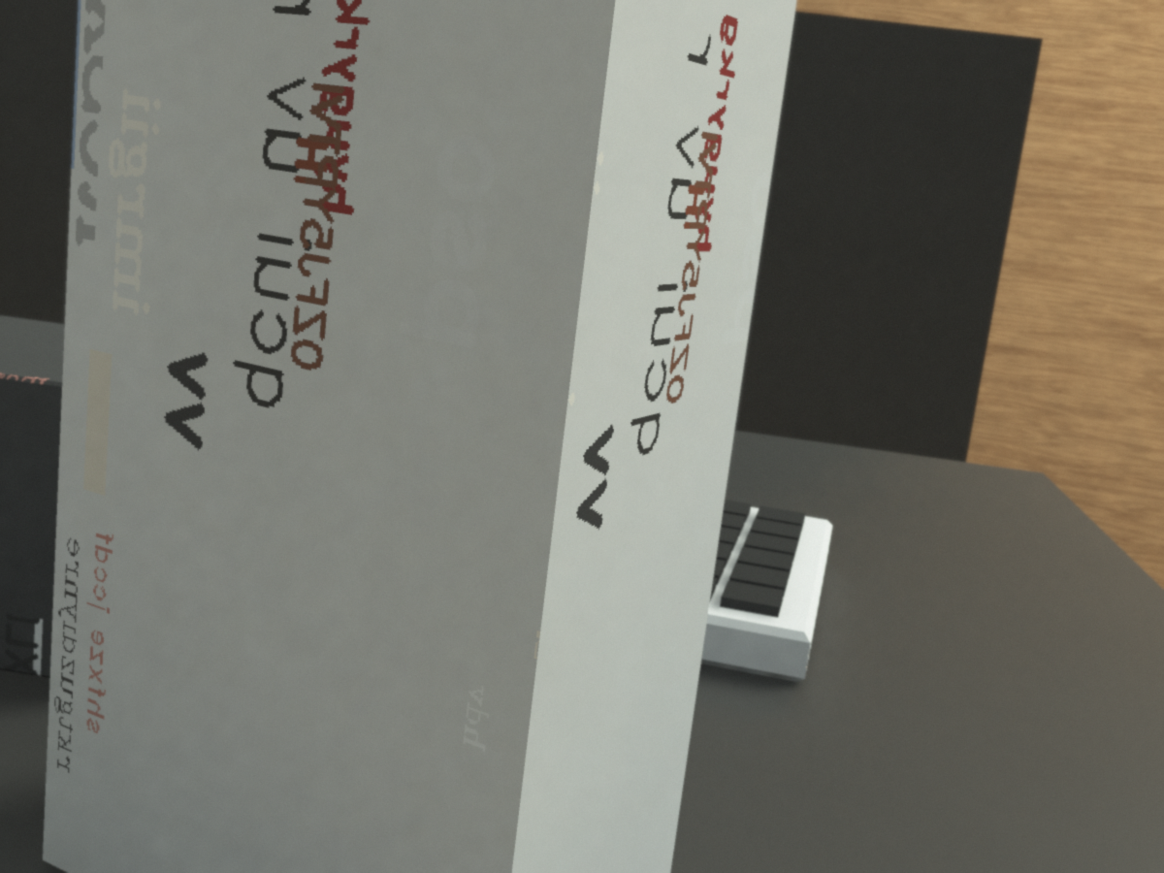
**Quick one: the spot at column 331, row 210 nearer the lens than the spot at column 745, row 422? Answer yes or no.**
Yes.

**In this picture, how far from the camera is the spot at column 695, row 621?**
Roughly 225 mm.

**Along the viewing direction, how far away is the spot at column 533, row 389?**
Roughly 172 mm.

